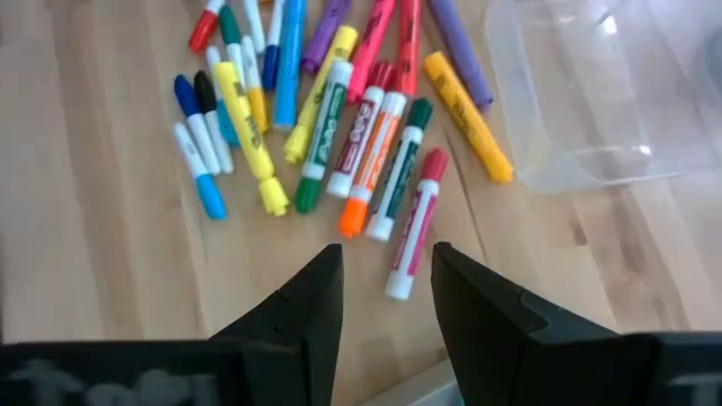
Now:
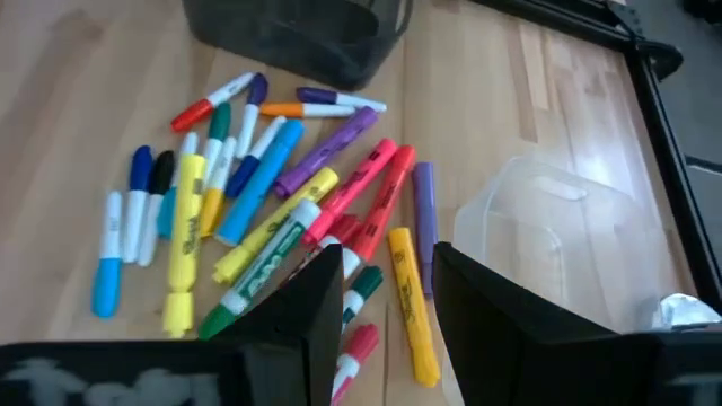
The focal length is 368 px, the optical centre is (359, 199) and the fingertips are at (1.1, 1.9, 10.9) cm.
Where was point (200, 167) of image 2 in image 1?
[232, 71]
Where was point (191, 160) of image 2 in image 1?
[221, 68]
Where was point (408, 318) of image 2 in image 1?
[468, 132]
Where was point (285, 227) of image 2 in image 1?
[328, 92]
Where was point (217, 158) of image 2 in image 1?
[242, 60]
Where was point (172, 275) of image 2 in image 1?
[254, 169]
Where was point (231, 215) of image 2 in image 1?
[278, 104]
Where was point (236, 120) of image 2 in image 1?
[241, 18]
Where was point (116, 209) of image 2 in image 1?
[185, 135]
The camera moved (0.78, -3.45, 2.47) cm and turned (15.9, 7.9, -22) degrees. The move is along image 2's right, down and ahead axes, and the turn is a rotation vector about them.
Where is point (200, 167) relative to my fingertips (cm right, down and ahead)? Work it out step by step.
Same point in image 1: (232, 71)
Lens distortion: small
Corrected for the turn = (232, 71) rotated by (-15.9, -7.9, 22) degrees = (223, 126)
Parallax in y = 126 - 167 = -41 px
Pixels from centre = 126 - 199 = -73 px
Depth = (focal length * move down - pixels from centre * move ahead) / parallax = (368 * (-3.45) - (-73) * 2.47) / (-41) = (-1269.6 - (-180.31)) / (-41) = -1089.29 / (-41) = 26.6 cm
Right of the camera = (x - centre x) * depth / focal length = (200 - 359) * 26.6 / 368 = -11.5 cm
Down from the camera = (y - centre y) * depth / focal length = (167 - 199) * 26.6 / 368 = -2.3 cm
From the fingertips = (right, down, depth) - fingertips = (-11.5, -2.3, 26.6) - (1.1, 1.9, 10.9) = (-12.6, -4.2, 15.7) cm
Between the fingers? no
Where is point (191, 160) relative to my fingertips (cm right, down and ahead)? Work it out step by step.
Same point in image 1: (221, 68)
Lens distortion: small
Corrected for the turn = (221, 68) rotated by (-15.9, -7.9, 22) degrees = (214, 120)
Parallax in y = 120 - 160 = -40 px
Pixels from centre = 120 - 199 = -79 px
Depth = (focal length * move down - pixels from centre * move ahead) / parallax = (368 * (-3.45) - (-79) * 2.47) / (-40) = (-1269.6 - (-195.13)) / (-40) = -1074.47 / (-40) = 26.9 cm
Right of the camera = (x - centre x) * depth / focal length = (191 - 359) * 26.9 / 368 = -12.3 cm
Down from the camera = (y - centre y) * depth / focal length = (160 - 199) * 26.9 / 368 = -2.9 cm
From the fingertips = (right, down, depth) - fingertips = (-12.3, -2.9, 26.9) - (1.1, 1.9, 10.9) = (-13.4, -4.8, 16.0) cm
Between the fingers? no
